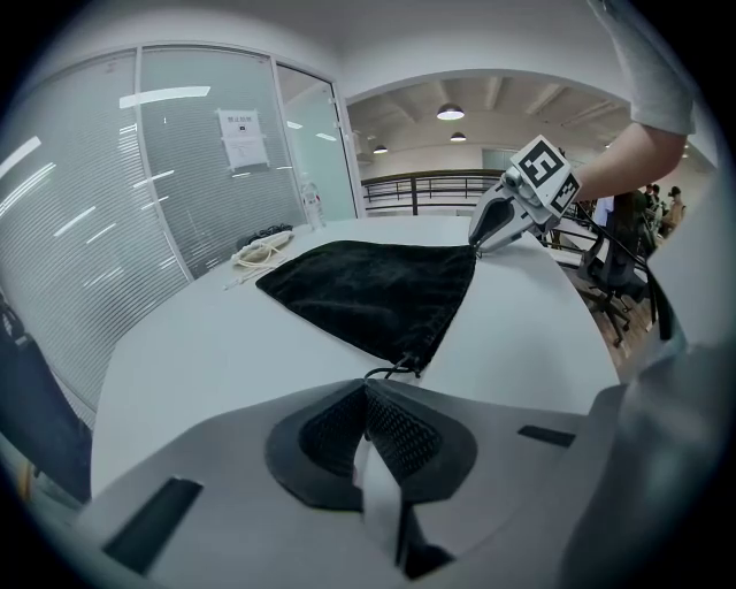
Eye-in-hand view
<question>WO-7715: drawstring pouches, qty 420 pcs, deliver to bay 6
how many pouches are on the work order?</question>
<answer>420 pcs</answer>
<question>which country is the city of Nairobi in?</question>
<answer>Kenya</answer>
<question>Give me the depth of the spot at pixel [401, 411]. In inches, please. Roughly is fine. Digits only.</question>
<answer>3</answer>
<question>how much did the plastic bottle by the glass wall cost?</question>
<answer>can't tell the price from a photo</answer>
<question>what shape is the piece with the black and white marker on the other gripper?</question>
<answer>It's a boxy block with flat square faces.</answer>
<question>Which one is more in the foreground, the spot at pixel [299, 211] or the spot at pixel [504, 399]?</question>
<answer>spot at pixel [504, 399]</answer>
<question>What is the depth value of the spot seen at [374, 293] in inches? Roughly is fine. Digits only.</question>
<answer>9</answer>
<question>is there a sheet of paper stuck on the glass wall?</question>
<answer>yes, there is</answer>
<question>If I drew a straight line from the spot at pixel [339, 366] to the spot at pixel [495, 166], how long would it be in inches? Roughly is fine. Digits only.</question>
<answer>241</answer>
